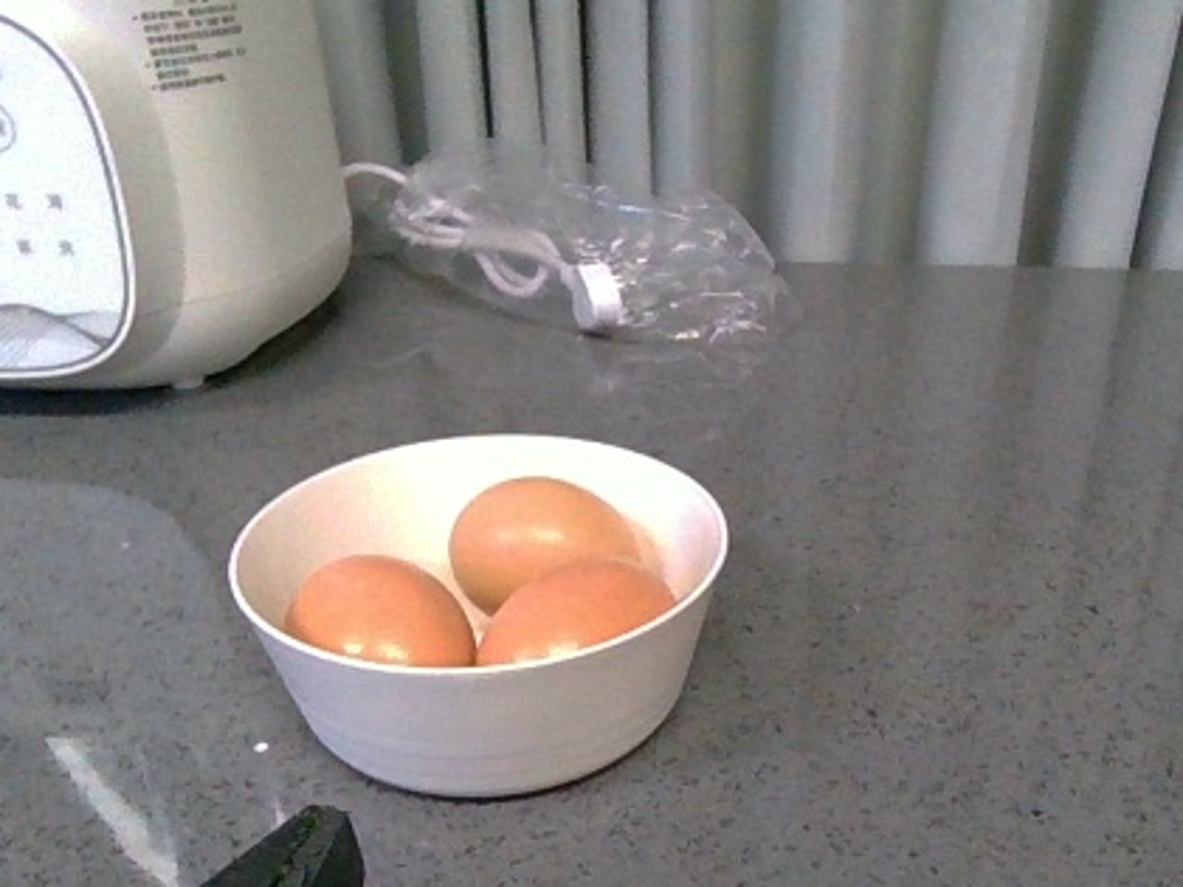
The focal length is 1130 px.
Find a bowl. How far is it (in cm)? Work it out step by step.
Location: (528, 725)
Endpoints: (246, 615), (705, 615)
Span in the image = 705 − 246 = 459 px
Actual span ≈ 10.2 cm
Distance = focal length × actual span / span in the image = 1130 × 10.2 / 459 = 25.1 cm
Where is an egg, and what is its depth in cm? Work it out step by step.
Location: (373, 606)
Endpoints: (293, 600), (467, 617)
Span in the image = √((467 − 293)² + (617 − 600)²) = 175 px
Actual span ≈ 4.1 cm
Distance = focal length × actual span / span in the image = 1130 × 4.1 / 175 = 26.5 cm
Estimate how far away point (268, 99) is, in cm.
45.2
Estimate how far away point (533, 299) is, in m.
0.587
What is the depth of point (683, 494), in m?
0.299
